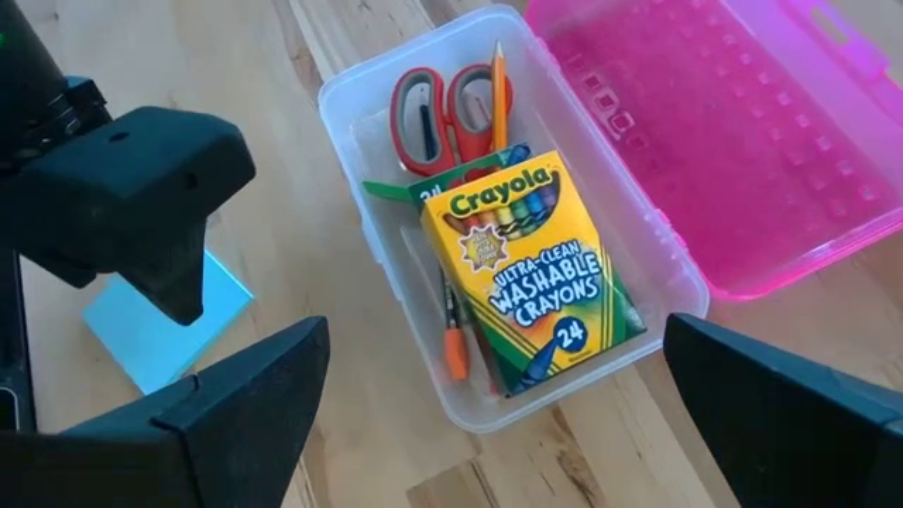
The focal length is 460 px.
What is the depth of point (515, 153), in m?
0.247
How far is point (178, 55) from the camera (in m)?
0.348
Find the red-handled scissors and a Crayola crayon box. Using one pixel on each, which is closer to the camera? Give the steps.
Red-handled scissors: at (471, 134), depth ≈ 26.3 cm
Crayola crayon box: at (510, 227), depth ≈ 20.9 cm
Comparison: 20.9 < 26.3
Closer: Crayola crayon box
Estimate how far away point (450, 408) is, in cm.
22.4
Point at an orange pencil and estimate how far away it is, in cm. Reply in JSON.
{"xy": [500, 99], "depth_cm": 26.2}
